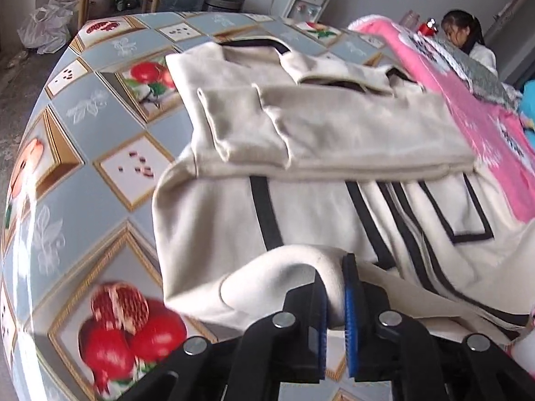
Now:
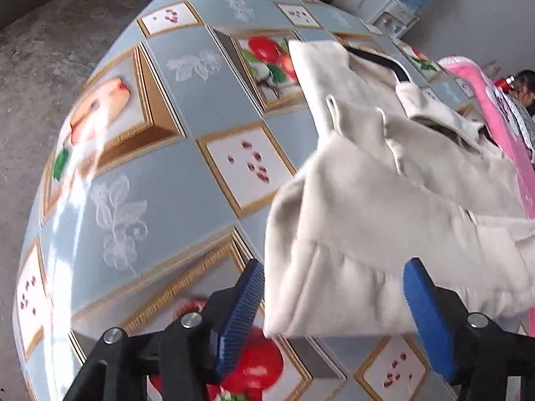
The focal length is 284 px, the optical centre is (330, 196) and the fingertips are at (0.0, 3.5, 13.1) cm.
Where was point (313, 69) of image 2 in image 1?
[186, 71]
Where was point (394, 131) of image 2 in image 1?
[274, 99]
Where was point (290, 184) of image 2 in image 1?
[165, 173]
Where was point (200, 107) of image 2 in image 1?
[94, 137]
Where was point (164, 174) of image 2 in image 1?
[72, 195]
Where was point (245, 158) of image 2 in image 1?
[132, 164]
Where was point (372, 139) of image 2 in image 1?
[246, 111]
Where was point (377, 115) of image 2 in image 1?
[251, 89]
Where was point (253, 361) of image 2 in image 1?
[158, 330]
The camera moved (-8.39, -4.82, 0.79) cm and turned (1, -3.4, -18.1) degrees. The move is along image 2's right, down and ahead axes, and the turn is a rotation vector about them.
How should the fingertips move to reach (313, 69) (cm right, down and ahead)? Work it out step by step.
Match in image 1: (186, 71)
Lens distortion: too large to triangulate
Depth by eye ≈ 28.9 cm
Right of the camera ≈ -1.9 cm
Down from the camera ≈ -14.0 cm
Offset = (right, down, depth) − fingertips = (-1.9, -14.0, 28.9) − (0.0, 3.5, 13.1) = (-1.9, -17.5, 15.8) cm
Would the fingertips close on that exact spot? no
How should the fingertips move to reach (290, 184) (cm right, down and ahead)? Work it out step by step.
Match in image 1: (165, 173)
Lens distortion: too large to triangulate
Depth by eye ≈ 20.7 cm
Right of the camera = (x − centre x) × depth / focal length = (290 − 330) × 20.7 / 284 = -2.9 cm
Down from the camera = (y − centre y) × depth / focal length = (184 − 196) × 20.7 / 284 = -0.9 cm
Offset = (right, down, depth) − fingertips = (-2.9, -0.9, 20.7) − (0.0, 3.5, 13.1) = (-2.9, -4.4, 7.6) cm
Would the fingertips close on that exact spot? no
